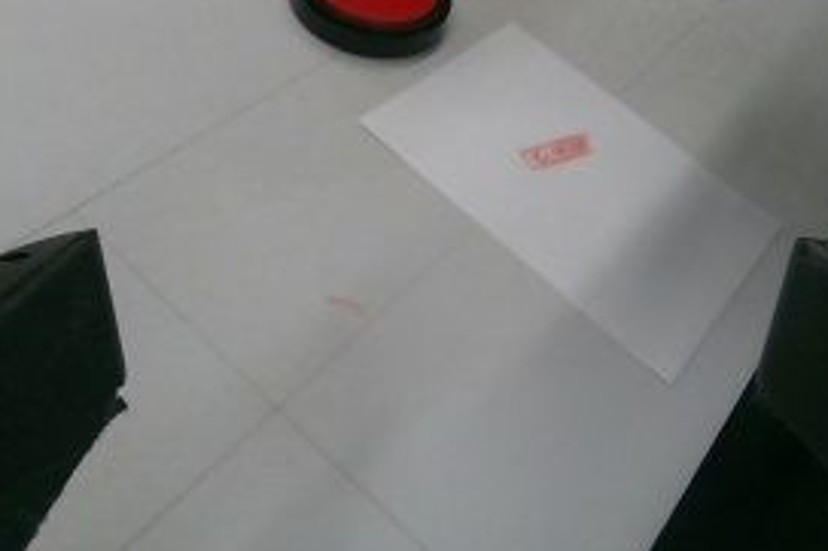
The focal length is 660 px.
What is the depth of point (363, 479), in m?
0.188
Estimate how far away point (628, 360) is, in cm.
22.7
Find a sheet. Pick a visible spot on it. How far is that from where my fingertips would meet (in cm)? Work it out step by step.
Where the fingertips would meet: pixel (425, 291), depth ≈ 10.8 cm
Sheet: pixel (604, 211), depth ≈ 25.8 cm
Forward = object depth - fingertip depth = 25.8 - 10.8 = 15.0 cm
Right of the fingertips ≈ 7.7 cm
Down from the fingertips ≈ -3.8 cm
Straight-line distance = √(forward² + right² + down²) = √(15.0² + 7.7² + (-3.8)²) = 17.3 cm
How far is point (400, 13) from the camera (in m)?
0.269
